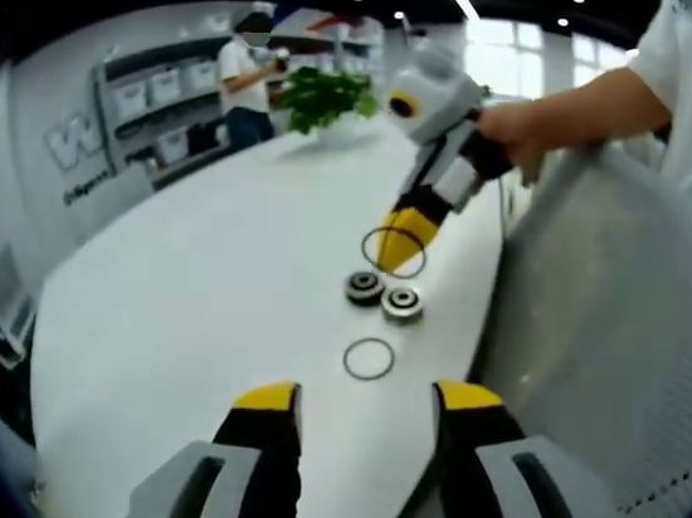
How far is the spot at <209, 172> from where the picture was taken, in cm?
95.2 cm

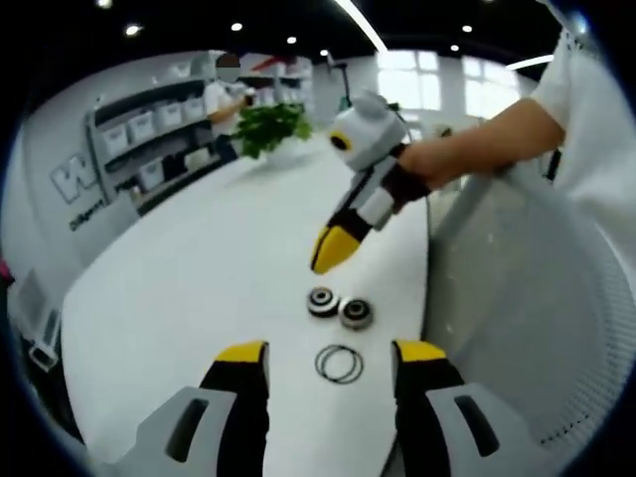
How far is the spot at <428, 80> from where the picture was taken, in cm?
304.8 cm

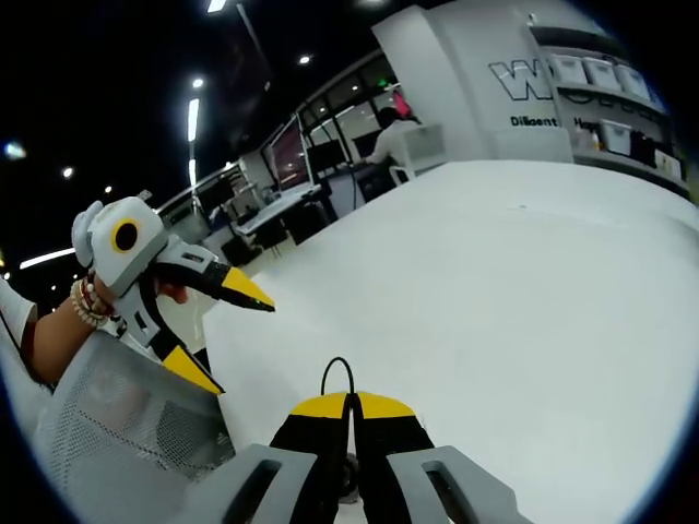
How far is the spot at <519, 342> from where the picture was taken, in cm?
16.3 cm

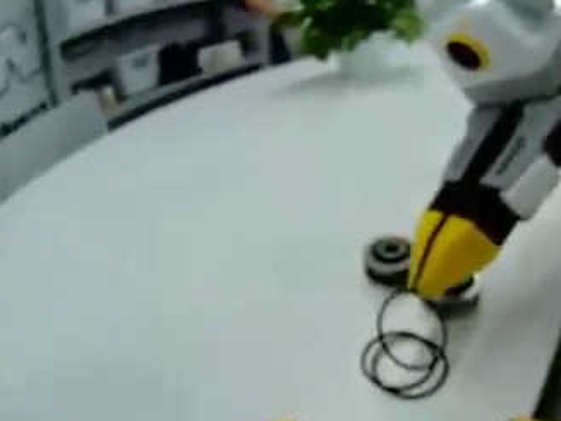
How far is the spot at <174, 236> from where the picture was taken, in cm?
39.0 cm

